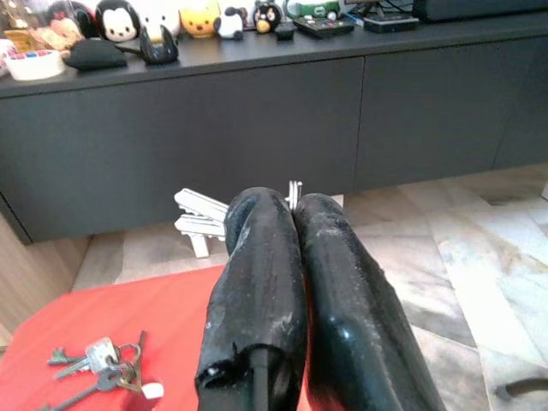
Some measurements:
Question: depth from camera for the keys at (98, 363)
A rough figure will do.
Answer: Roughly 28 centimeters from the viewpoint.

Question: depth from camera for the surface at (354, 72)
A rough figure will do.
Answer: Roughly 71 centimeters from the viewpoint.

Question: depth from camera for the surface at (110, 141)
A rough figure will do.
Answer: Roughly 70 centimeters from the viewpoint.

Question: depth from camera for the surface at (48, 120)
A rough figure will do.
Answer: Roughly 66 centimeters from the viewpoint.

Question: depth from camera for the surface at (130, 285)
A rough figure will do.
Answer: Roughly 36 centimeters from the viewpoint.

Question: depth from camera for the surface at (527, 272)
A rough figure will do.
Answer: Roughly 90 centimeters from the viewpoint.

